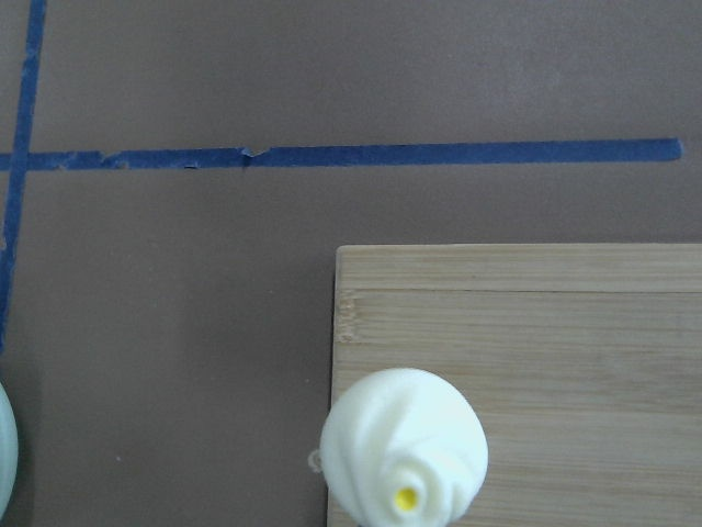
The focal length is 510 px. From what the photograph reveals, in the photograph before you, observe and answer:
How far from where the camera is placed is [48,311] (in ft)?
0.847

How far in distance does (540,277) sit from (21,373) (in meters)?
0.256

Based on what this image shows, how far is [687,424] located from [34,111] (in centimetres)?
34.3

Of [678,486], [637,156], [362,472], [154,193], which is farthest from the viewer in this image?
[154,193]

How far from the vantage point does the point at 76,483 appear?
0.245 metres

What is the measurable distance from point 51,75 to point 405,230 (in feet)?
0.695

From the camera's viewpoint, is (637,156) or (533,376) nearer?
(533,376)

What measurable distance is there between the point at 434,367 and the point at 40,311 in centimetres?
20.1

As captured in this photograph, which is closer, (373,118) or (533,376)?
(533,376)

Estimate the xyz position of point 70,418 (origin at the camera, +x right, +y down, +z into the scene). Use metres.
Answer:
(-0.139, 0.078, 0.250)

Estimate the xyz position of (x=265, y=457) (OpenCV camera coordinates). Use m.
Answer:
(-0.039, 0.090, 0.232)

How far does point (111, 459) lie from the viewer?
0.244 meters

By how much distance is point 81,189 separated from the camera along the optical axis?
0.866 feet

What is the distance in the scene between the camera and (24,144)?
0.272 metres

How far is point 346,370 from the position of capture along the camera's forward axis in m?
0.215

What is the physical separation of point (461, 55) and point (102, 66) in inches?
7.42

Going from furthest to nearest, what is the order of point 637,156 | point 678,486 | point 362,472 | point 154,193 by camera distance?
point 154,193, point 637,156, point 678,486, point 362,472

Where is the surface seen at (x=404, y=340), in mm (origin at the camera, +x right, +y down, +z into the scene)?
(22, 33, 213)

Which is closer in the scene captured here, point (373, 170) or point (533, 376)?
point (533, 376)

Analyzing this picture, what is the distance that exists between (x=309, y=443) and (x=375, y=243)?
0.096 meters

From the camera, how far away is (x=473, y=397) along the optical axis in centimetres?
20.5

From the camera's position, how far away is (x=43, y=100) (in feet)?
0.898

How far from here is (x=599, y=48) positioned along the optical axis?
0.233 meters
